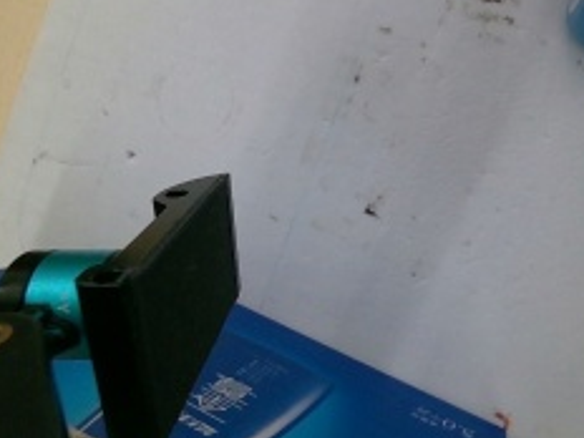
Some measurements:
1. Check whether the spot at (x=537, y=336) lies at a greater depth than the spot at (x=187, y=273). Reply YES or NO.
YES
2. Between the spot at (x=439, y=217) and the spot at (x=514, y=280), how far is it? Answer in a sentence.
I'd say 53 millimeters.
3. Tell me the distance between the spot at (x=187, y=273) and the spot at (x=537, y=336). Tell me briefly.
~243 millimeters
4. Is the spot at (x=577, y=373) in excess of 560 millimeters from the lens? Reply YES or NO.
NO
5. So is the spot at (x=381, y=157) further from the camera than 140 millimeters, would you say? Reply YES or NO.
YES
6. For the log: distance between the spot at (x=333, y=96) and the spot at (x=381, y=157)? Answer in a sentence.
It comes to 45 millimeters.
